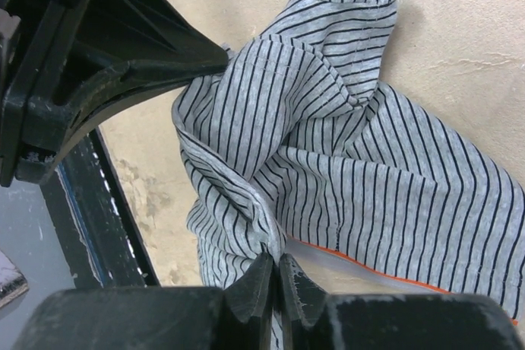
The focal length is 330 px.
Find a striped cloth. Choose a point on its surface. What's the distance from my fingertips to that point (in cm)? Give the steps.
Where the fingertips would meet: pixel (276, 253), depth ≈ 14.6 cm
Striped cloth: pixel (326, 165), depth ≈ 19.5 cm
Forward = object depth - fingertip depth = 19.5 - 14.6 = 4.9 cm
Right of the fingertips ≈ 2.9 cm
Down from the fingertips ≈ -4.0 cm
Straight-line distance = √(forward² + right² + down²) = √(4.9² + 2.9² + (-4.0)²) = 7.0 cm
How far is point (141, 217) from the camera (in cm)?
32.0
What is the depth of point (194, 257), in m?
0.29
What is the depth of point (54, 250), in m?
0.39
